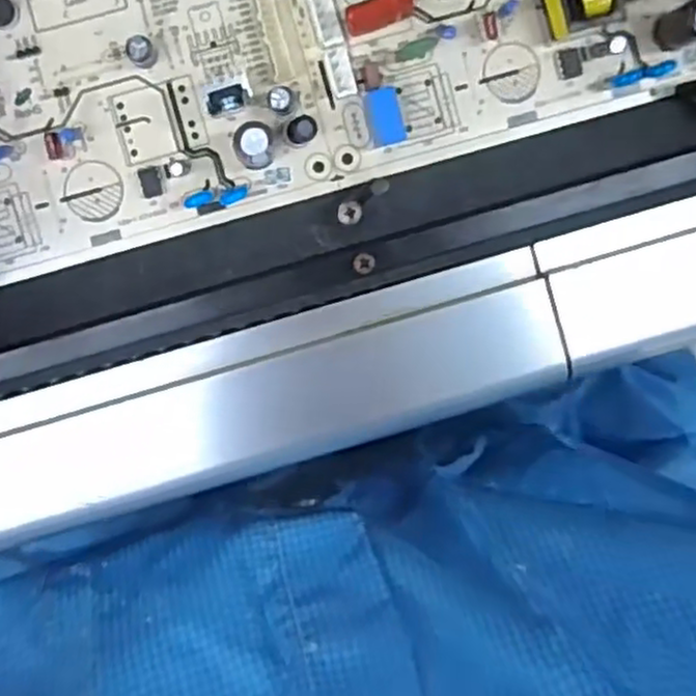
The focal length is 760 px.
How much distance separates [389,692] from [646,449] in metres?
0.286

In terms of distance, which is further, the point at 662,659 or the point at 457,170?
the point at 457,170

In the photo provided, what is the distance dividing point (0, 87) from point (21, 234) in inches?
1.92

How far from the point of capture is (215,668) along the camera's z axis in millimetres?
231

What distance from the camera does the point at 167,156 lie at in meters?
0.240

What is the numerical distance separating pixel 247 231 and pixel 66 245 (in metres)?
0.060

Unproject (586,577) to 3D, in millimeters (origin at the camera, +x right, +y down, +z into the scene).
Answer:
(72, 68, 250)

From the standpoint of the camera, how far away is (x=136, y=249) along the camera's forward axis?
247 mm

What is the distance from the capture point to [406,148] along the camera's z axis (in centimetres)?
24.9

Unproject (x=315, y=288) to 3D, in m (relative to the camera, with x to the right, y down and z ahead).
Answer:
(-0.011, -0.021, 0.256)

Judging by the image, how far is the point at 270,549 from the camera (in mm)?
259

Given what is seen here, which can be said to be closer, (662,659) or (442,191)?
(662,659)

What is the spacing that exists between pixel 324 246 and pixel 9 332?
0.109 m

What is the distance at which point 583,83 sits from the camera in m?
0.250

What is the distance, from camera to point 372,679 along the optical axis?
0.224 metres

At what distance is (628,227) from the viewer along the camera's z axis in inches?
18.91

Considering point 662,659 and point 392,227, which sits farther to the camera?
point 392,227

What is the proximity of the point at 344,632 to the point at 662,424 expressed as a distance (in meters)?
0.296

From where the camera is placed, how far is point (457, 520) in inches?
10.79

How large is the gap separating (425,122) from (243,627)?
0.552 feet

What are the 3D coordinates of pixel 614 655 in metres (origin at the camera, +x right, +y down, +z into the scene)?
(0.073, 0.083, 0.230)
